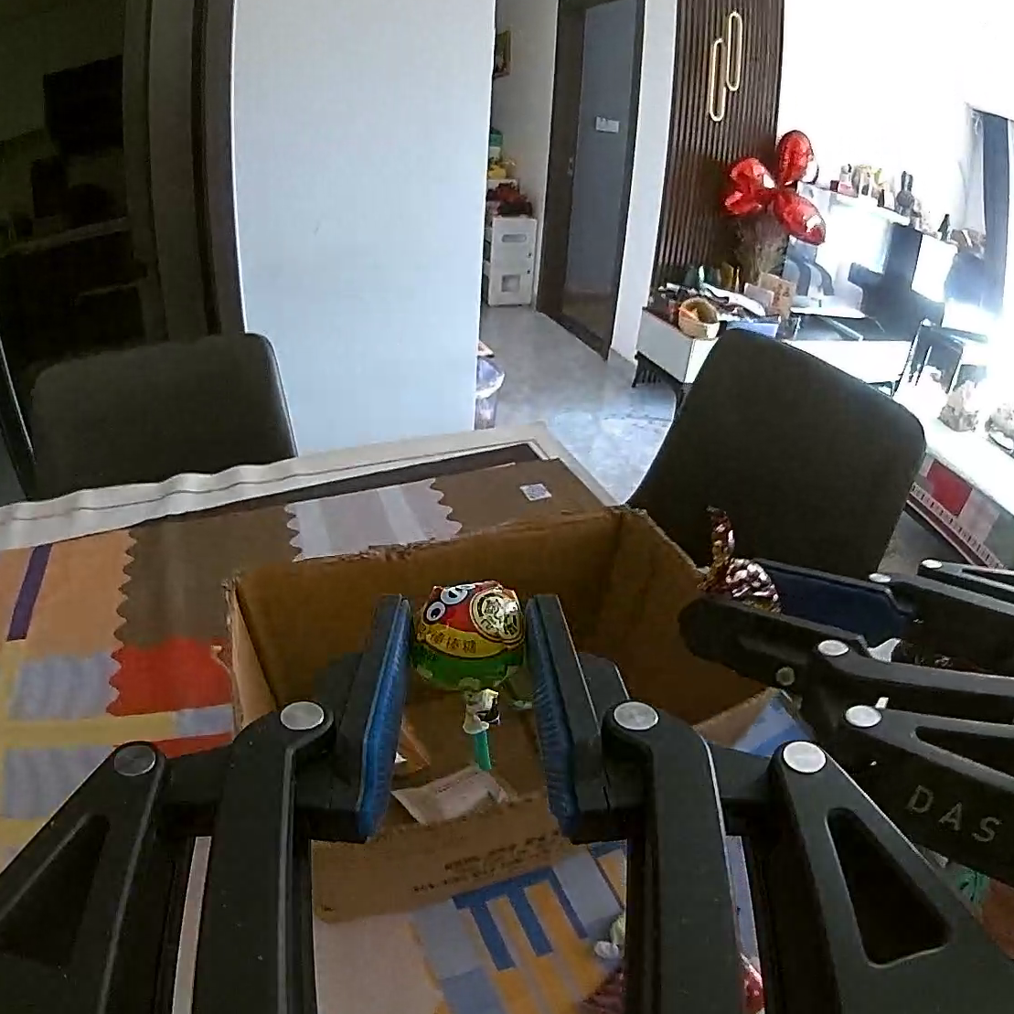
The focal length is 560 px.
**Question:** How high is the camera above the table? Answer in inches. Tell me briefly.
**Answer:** The camera is at 13.5 in.

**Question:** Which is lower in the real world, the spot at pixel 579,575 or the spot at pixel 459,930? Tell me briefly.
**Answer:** The spot at pixel 459,930 is lower.

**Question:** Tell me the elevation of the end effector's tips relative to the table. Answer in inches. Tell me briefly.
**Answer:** The tips are 9.7 in up.

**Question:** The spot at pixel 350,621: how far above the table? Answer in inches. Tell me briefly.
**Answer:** Its height is 4.3 in.

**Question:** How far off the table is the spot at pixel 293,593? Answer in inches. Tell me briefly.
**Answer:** It's 5.4 in up.

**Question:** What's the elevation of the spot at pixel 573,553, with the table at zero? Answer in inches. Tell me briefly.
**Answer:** Its height is 5.1 in.

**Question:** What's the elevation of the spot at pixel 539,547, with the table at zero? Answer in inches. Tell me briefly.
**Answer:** It's 5.5 in up.

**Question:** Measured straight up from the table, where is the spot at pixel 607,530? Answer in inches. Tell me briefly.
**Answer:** It's 5.6 in up.

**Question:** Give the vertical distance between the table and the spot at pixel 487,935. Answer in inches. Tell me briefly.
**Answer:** Its height is 0.0 in.

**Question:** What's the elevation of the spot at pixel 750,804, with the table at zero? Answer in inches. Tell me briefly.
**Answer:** Its height is 10.7 in.

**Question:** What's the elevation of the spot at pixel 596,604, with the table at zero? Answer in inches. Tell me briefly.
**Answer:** Its height is 3.0 in.

